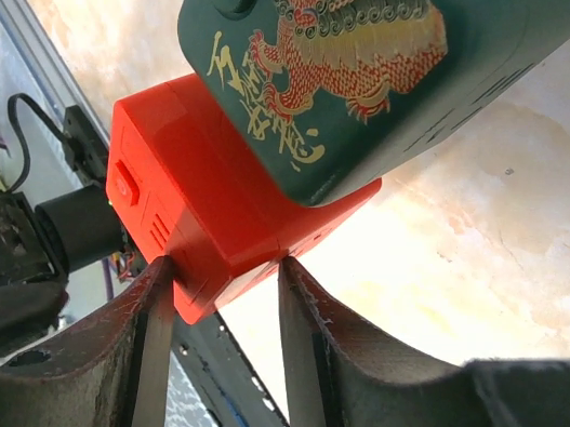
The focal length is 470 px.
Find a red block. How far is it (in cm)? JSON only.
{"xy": [202, 205], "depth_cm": 12.0}
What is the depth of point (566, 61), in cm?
12.2
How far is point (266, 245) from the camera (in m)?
0.120
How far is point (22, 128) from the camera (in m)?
0.562
